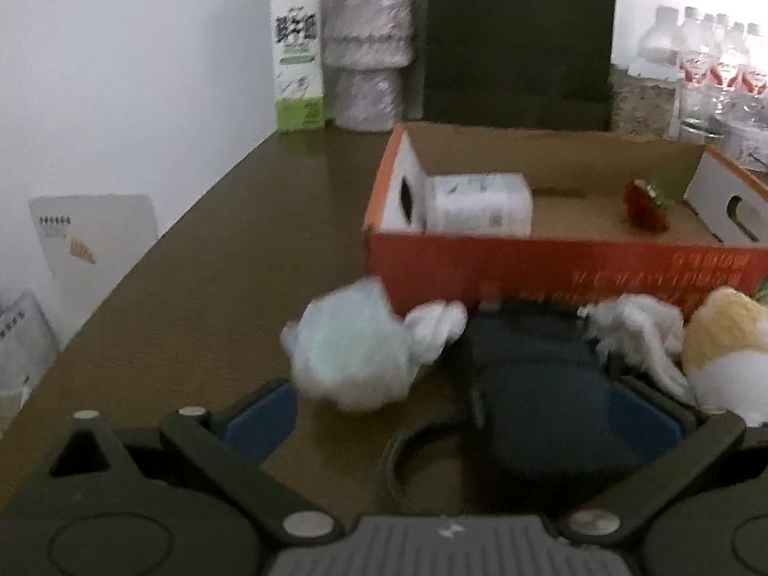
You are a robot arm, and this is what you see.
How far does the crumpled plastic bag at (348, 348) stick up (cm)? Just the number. 6
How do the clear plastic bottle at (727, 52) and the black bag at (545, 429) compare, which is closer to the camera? black bag
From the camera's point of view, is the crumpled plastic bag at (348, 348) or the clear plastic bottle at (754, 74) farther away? clear plastic bottle
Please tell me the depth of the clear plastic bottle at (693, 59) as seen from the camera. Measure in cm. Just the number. 65
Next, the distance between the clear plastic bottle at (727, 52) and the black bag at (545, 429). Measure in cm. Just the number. 75
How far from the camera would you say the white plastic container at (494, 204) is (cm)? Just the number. 38
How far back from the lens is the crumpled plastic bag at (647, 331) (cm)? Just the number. 25
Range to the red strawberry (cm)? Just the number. 42
